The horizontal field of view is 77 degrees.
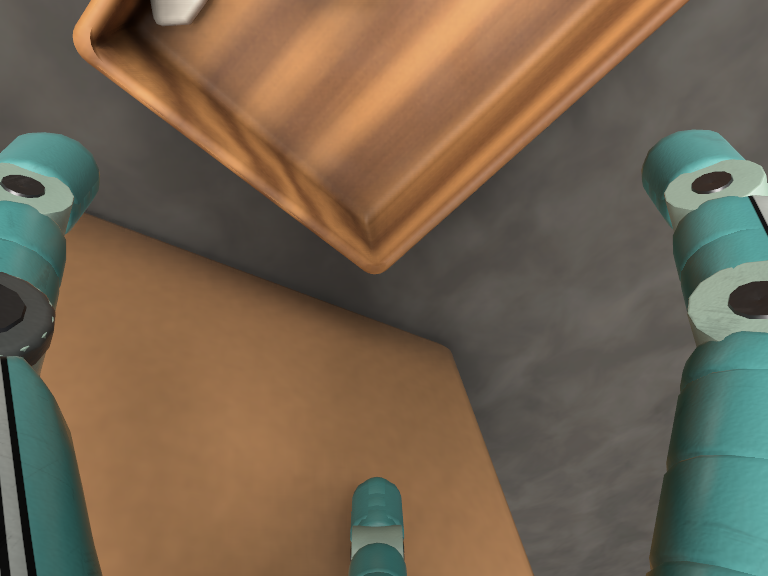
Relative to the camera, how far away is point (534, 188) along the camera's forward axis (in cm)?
27.6

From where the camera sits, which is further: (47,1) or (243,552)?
(47,1)

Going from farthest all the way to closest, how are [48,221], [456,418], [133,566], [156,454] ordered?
[456,418] → [156,454] → [133,566] → [48,221]

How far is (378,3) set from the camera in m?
0.20

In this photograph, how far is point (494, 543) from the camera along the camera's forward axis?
0.22 m

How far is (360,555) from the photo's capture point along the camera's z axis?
0.478ft

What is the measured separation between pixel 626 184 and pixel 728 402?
25.8 centimetres

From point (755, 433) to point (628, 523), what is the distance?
0.61m

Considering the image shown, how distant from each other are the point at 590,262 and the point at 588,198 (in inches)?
1.92

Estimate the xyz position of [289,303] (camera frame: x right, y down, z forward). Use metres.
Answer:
(-0.054, 0.009, 0.275)

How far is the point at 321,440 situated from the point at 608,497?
429mm

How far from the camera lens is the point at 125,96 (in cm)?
21.7

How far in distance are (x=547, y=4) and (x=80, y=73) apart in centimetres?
20.7

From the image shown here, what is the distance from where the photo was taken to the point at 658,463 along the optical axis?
0.48 m

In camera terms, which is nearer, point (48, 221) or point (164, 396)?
point (48, 221)

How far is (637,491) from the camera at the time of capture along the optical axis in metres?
0.51

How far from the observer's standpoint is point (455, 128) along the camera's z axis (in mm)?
242

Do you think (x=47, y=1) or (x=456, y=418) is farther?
(x=456, y=418)

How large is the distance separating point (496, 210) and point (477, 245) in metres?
0.03

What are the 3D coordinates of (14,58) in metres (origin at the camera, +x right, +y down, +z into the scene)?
(-0.155, -0.096, 0.202)

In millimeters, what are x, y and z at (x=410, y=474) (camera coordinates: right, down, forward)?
(12, 86, 224)

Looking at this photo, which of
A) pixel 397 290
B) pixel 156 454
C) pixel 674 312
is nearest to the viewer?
pixel 156 454

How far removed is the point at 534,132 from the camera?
0.665 ft
